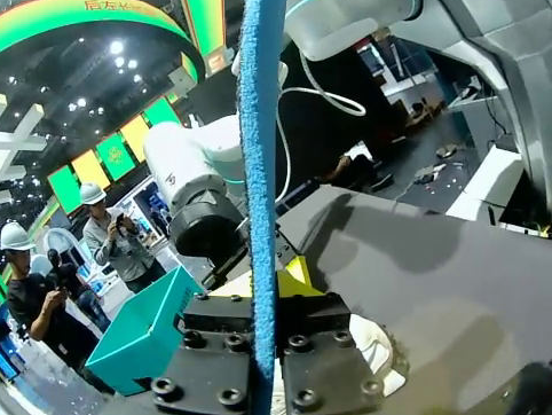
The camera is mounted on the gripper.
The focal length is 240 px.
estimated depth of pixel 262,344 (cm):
7.1
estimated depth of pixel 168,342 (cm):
42.3
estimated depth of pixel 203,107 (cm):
207.5
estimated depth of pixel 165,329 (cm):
44.4
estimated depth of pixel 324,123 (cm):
235.1
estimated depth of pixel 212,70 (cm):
527.5
